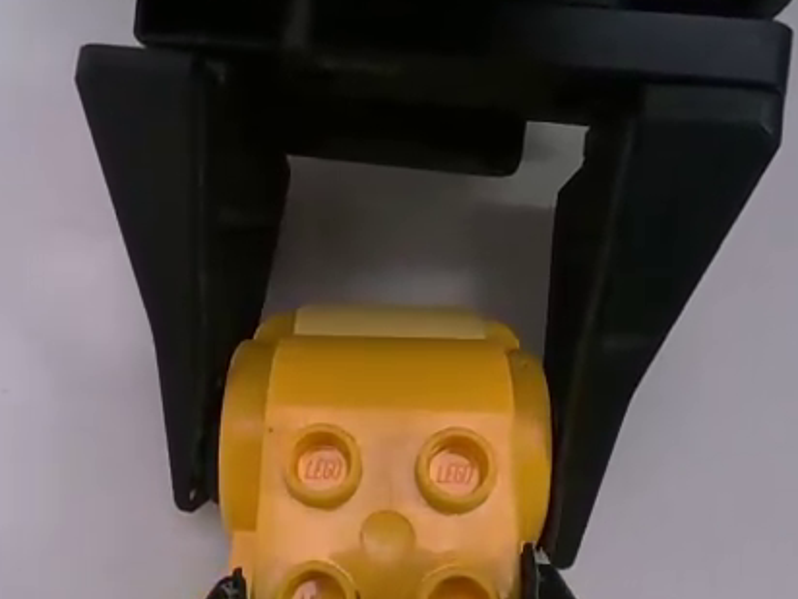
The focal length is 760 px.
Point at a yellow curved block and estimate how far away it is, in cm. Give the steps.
Pixel: (386, 441)
Opposite edges: (233, 556), (518, 556)
Size in pixels = 518 - 233 = 285 px
Actual size ~ 3.8 cm
Depth = focal length * actual size / size in pixels = 760 * 3.8 / 285 = 10.1 cm
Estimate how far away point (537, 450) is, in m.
0.102
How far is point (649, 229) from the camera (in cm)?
10.6
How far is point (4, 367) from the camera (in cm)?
16.2
